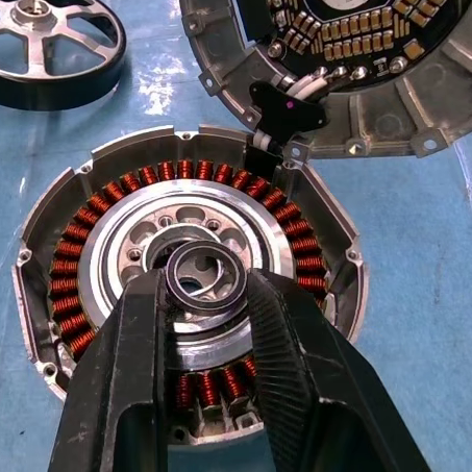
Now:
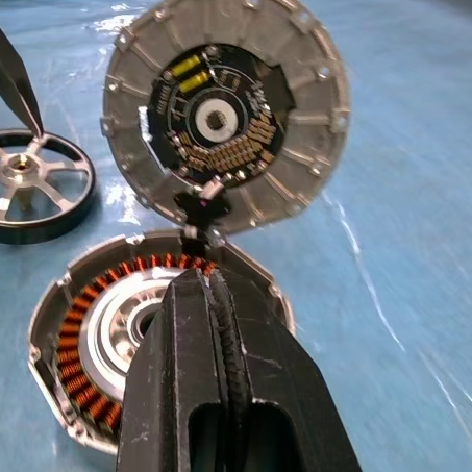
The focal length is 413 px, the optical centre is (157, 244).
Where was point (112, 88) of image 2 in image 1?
out of view
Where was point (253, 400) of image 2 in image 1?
on the gripper
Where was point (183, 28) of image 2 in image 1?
out of view
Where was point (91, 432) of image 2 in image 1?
hidden
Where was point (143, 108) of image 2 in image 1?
out of view
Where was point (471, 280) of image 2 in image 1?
out of view
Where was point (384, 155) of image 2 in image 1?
out of view
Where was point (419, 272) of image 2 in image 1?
out of view
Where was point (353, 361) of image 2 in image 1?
[451, 336]
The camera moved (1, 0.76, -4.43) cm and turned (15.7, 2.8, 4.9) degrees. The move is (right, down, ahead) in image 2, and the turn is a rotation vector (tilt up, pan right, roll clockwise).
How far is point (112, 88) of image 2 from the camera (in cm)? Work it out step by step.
Same point in image 1: out of view, so can't triangulate
Estimated depth ≈ 15.9 cm
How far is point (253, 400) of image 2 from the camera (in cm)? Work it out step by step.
Same point in image 1: it moves with the camera, so can't triangulate
Estimated depth ≈ 6.0 cm
